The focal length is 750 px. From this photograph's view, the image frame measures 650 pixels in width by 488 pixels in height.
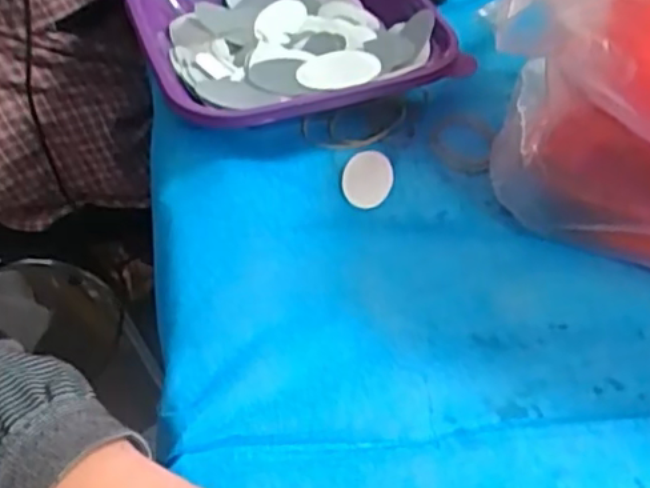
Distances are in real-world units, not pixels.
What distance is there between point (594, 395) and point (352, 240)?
13.8 centimetres

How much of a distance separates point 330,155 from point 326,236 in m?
0.080

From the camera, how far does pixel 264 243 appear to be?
1.294ft

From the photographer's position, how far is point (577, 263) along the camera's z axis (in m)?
0.404

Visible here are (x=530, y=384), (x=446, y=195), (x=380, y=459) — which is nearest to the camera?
(x=380, y=459)

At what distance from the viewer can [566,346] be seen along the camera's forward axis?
0.377 m

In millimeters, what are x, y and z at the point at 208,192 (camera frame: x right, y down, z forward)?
(-67, -29, 427)

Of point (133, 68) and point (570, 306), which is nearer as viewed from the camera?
point (570, 306)

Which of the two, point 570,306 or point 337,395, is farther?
point 570,306

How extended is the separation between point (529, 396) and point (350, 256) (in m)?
0.110

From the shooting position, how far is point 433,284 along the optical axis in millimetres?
392

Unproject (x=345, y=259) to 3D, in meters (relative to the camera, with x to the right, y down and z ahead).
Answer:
(0.010, 0.008, 0.396)

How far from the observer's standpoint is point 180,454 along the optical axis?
32.5 cm

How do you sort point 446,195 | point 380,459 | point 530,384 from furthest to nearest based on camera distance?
point 446,195, point 530,384, point 380,459

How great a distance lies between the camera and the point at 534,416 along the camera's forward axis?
0.348m

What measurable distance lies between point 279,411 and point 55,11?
1.885ft

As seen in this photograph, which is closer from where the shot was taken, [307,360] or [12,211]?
[307,360]

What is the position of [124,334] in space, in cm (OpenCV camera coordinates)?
(-25.5, 11.4, 93.6)

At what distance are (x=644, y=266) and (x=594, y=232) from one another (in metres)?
0.033

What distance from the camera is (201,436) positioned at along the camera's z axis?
1.077 ft

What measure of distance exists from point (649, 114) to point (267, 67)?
8.83 inches

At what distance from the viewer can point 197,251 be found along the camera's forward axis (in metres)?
0.396

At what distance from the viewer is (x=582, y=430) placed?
1.131 feet
